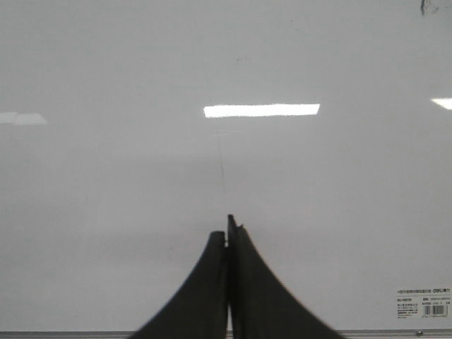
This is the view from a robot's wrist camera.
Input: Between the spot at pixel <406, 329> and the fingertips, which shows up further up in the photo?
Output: the fingertips
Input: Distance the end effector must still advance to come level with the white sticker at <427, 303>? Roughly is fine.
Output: 6 inches
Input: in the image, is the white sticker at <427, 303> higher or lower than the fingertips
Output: lower
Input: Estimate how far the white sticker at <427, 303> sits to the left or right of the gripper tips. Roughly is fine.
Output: right: 7 inches
